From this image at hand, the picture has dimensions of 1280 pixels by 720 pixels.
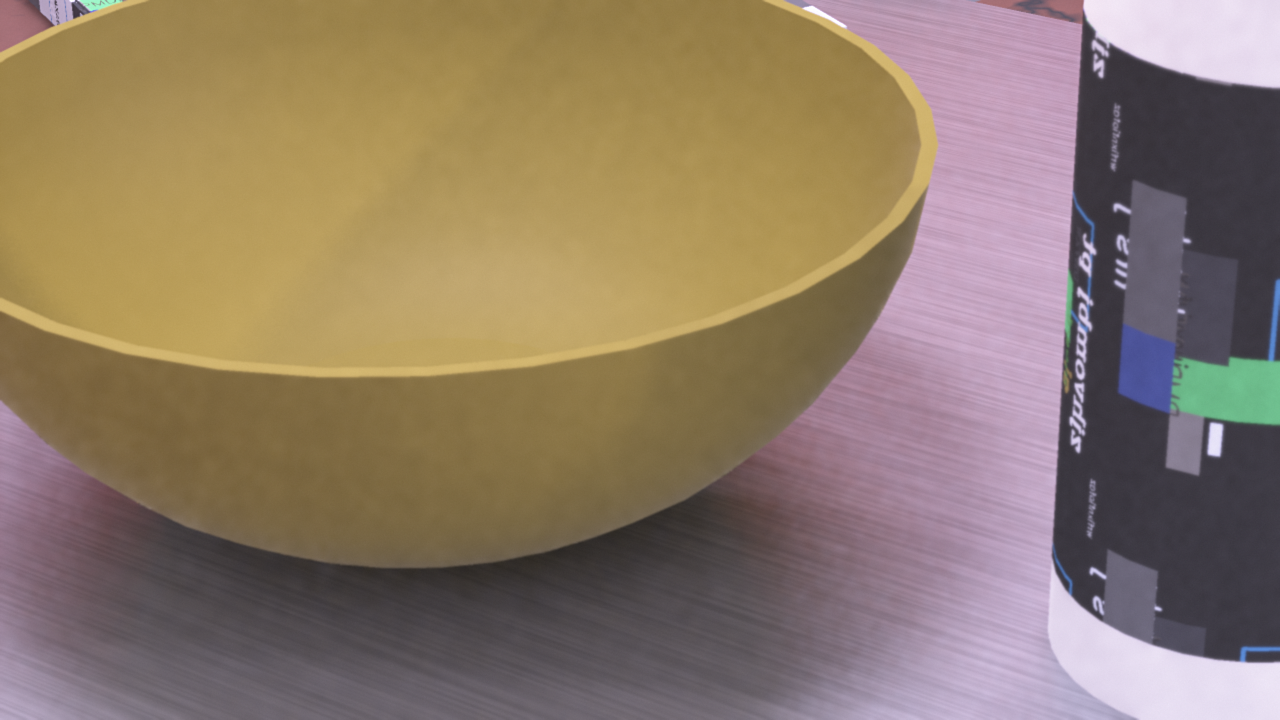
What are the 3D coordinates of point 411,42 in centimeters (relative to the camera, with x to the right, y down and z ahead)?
(-4.8, -6.6, 62.1)

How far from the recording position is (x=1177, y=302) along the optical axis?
44.9 cm

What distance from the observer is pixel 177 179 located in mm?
603

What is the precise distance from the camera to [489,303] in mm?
608

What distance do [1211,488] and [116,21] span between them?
251 millimetres

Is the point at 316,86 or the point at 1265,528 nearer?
the point at 1265,528

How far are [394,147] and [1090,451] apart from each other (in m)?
0.20

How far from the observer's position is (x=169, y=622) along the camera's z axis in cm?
51.6

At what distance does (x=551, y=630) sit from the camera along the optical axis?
20.14 inches

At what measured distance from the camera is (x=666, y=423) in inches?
18.80

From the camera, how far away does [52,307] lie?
1.857ft

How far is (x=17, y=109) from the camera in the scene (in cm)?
57.5

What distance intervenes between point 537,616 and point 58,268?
0.417ft

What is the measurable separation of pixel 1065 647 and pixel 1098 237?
0.253 feet

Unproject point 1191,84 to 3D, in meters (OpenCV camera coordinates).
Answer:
(0.080, -0.040, 0.432)

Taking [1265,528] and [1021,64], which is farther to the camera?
[1021,64]

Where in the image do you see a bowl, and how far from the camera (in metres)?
(440, 254), 0.614 metres

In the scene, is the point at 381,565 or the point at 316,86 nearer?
the point at 381,565
